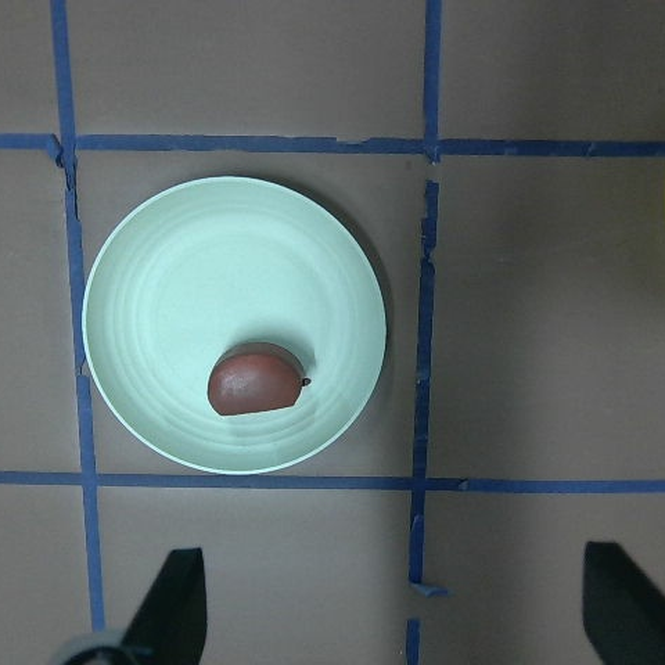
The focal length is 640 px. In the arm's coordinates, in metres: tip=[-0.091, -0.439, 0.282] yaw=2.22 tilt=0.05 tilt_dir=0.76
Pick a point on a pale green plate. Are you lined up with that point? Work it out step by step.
Pale green plate: at (220, 263)
Where the gripper would land: (359, 352)
Gap right in the picture ≈ -0.093 m
Gap up in the picture ≈ 0.062 m
Picture right, in the arm's axes = (cos(yaw), sin(yaw)) = (cos(2.22), sin(2.22)) = (-0.605, 0.797)
Picture up, in the arm's axes = (-sin(yaw), cos(yaw)) = (-0.797, -0.605)
Move = gap right * picture right + gap up * picture up = -0.093 * (-0.605, 0.797) + 0.062 * (-0.797, -0.605) = (0.007, -0.112) m
New position = tip + move = (-0.091, -0.439) + (0.007, -0.112) = (-0.084, -0.551) m
Length of the move = sqrt(0.007^2 + (-0.112)^2) = 0.112 m
Lined up (within 0.02 m)? 0.112 >= 0.02, so no
